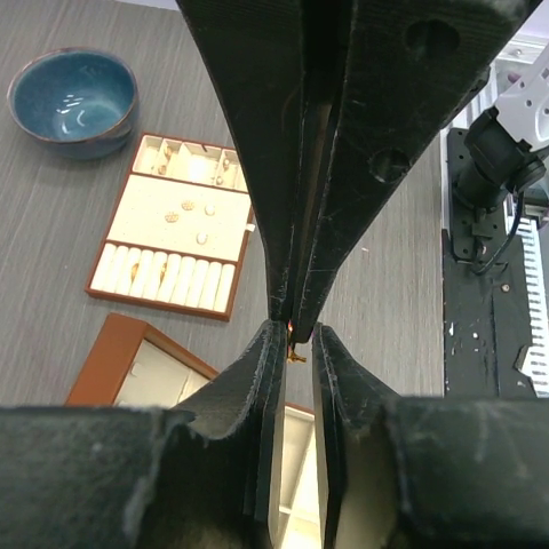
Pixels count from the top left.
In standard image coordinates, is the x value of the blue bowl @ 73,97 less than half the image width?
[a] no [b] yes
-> [b]
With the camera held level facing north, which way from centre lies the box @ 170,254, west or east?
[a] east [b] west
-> [b]
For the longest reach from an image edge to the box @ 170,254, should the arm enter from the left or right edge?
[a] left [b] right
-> [b]
